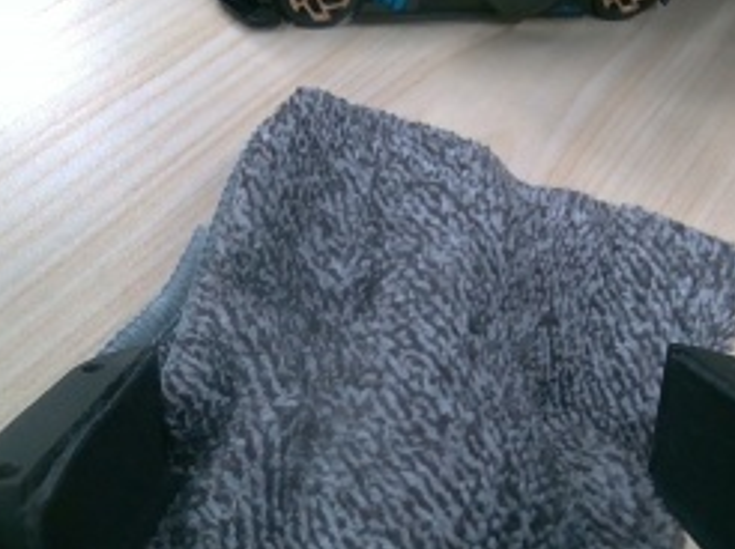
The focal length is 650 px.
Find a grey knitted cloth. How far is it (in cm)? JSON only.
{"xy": [419, 541], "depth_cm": 8.1}
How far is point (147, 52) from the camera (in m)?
0.171
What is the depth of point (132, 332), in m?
0.106
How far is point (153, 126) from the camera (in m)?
0.159
